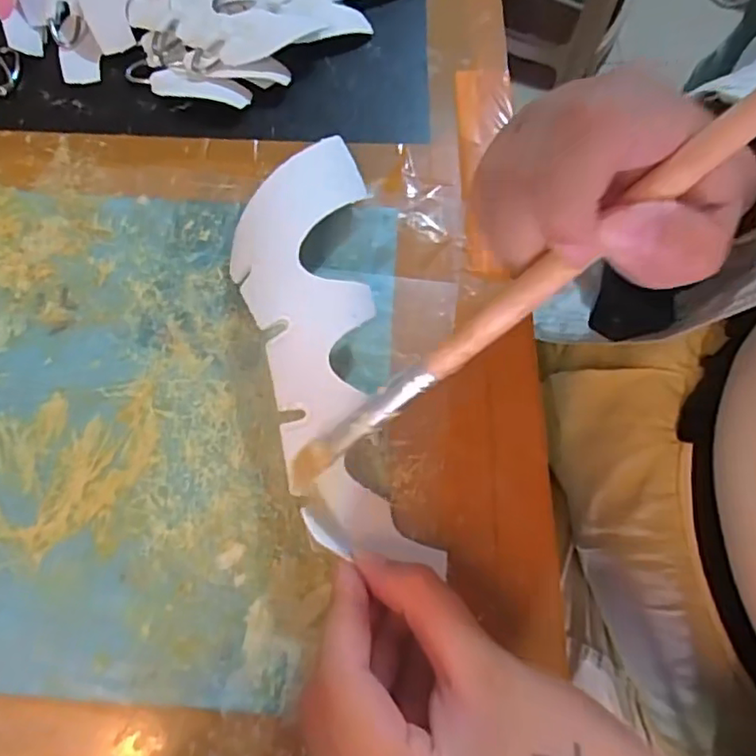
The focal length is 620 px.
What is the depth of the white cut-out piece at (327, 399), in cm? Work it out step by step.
Endpoints: (310, 145), (399, 562)
True size ≈ 18.5 cm
Size in the image = √((399 - 310)² + (562 - 145)²) = 426 px
Distance = focal length × true size / size in the image = 620 × 18.5 / 426 = 26.9 cm
